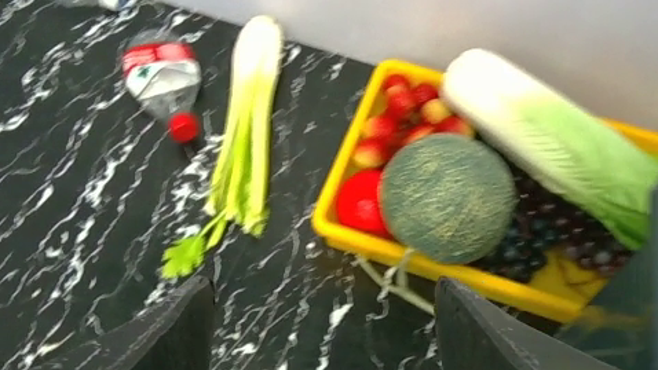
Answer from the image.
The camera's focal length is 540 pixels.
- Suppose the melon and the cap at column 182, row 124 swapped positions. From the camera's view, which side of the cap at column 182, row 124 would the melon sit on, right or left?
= left
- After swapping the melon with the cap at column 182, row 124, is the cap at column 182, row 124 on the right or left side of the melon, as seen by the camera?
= right
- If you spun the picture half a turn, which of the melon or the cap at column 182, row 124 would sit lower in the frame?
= the cap
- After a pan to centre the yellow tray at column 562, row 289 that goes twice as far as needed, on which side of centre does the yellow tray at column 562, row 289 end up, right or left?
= left
